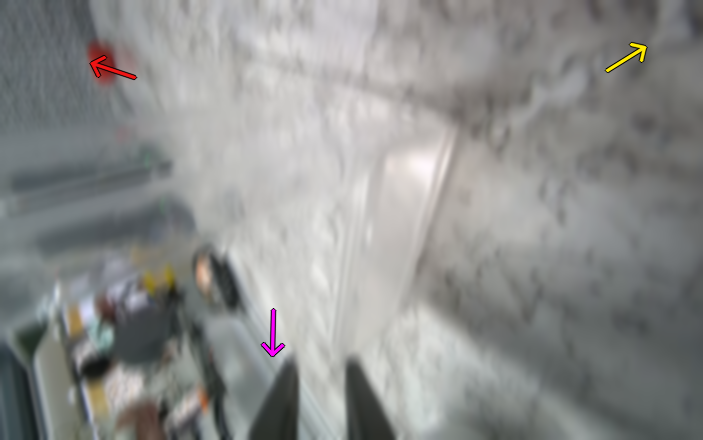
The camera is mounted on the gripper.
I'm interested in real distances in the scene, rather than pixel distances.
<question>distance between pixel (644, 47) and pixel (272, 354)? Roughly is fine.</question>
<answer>approx. 31 cm</answer>
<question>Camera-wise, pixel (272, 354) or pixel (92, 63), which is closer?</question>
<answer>pixel (272, 354)</answer>
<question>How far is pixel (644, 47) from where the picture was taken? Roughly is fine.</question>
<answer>approx. 5 cm</answer>
